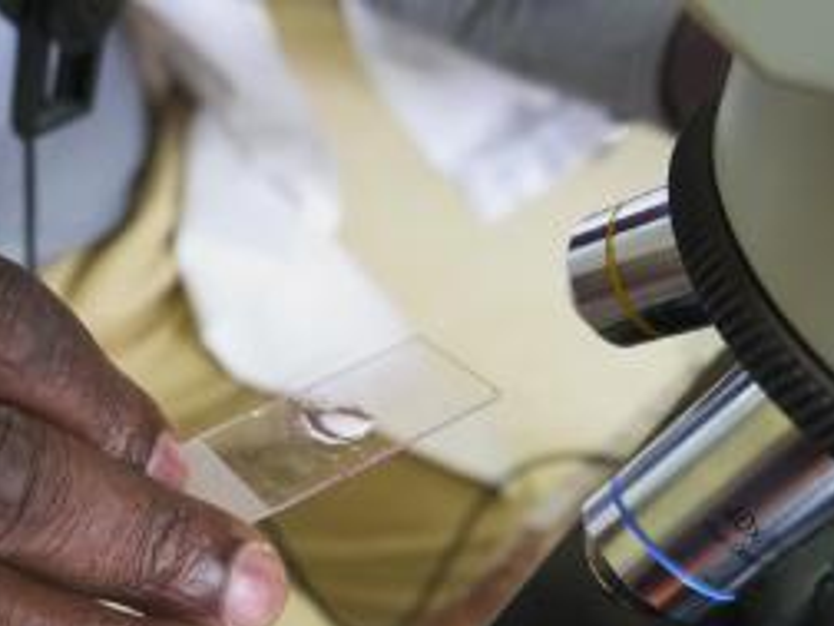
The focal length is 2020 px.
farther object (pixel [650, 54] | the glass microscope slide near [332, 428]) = pixel [650, 54]
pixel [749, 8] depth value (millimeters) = 231
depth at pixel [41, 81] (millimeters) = 432
